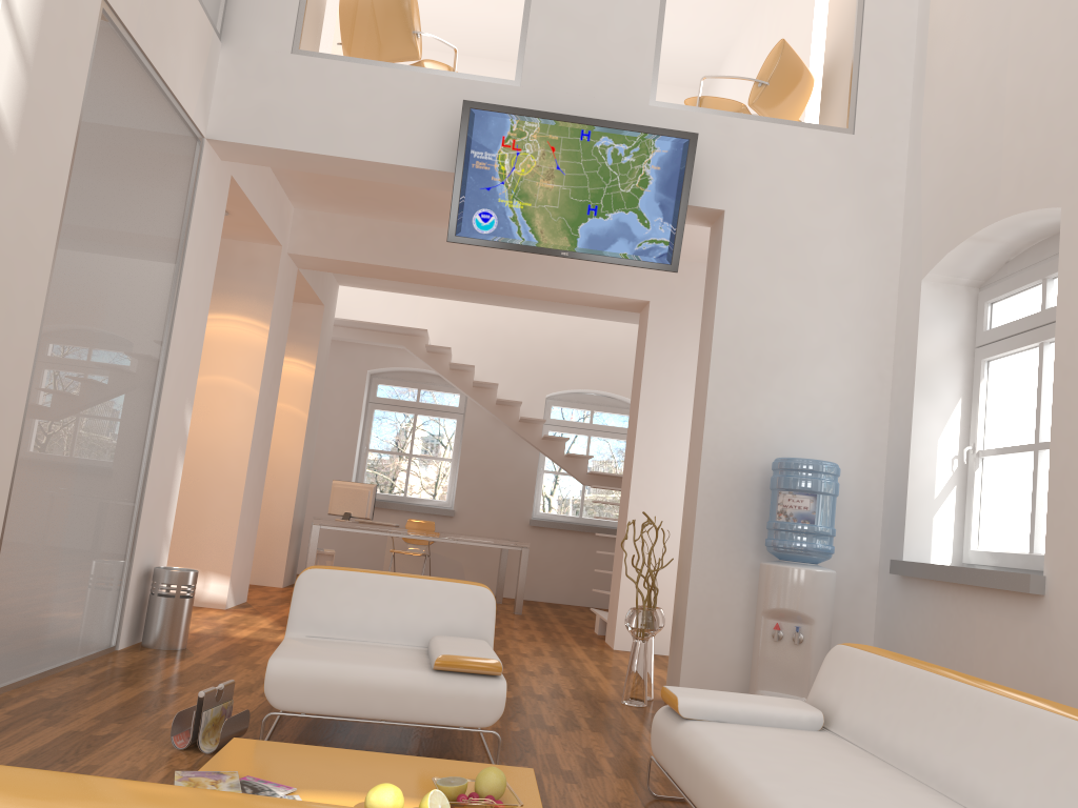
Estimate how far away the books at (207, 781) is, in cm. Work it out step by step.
Edge pixels: (174, 778), (239, 782)
Actual size ≈ 17.8 cm
Size in pixels = √((239 - 174)² + (782 - 778)²) = 65 px
Focal length ≈ 930 px
Depth = focal length × actual size / size in pixels = 930 × 17.8 / 65 = 254.7 cm
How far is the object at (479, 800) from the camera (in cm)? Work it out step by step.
Edge pixels: (456, 799), (503, 802)
Actual size ≈ 13.1 cm
Size in pixels = √((503 - 456)² + (802 - 799)²) = 47 px
Depth = focal length × actual size / size in pixels = 930 × 13.1 / 47 = 259.2 cm
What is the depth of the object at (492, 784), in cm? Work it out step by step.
Edge pixels: (494, 765), (494, 799)
Actual size ≈ 10.0 cm
Size in pixels = 799 - 765 = 34 px
Depth = focal length × actual size / size in pixels = 930 × 10.0 / 34 = 273.5 cm
